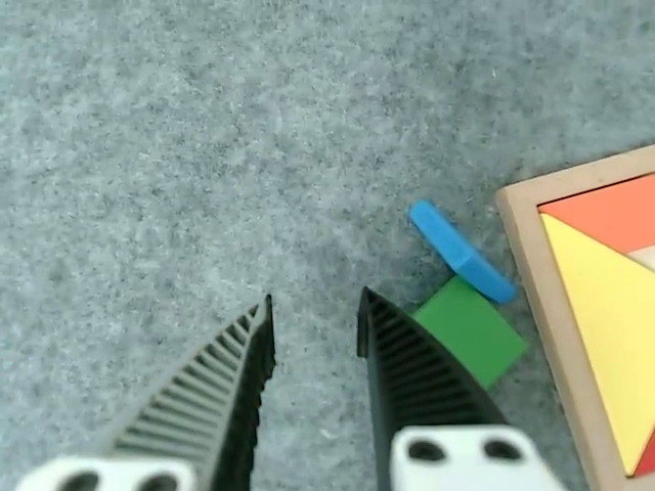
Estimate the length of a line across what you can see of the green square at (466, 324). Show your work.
Physical size ~ 3.6 cm
Edges: (435, 294), (509, 367)
Apparent size = sqrt((509 - 435)**2 + (367 - 294)**2) = 104 px
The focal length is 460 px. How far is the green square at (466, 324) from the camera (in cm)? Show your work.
Distance from the camera = focal length * physical size / apparent size = 460 * 3.6 / 104 = 15.9 cm
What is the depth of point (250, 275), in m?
0.174
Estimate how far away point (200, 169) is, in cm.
17.7
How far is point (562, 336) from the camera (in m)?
0.165
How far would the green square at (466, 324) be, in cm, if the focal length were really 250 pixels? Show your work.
Distance from the camera = focal length * physical size / apparent size = 250 * 3.6 / 104 = 8.7 cm
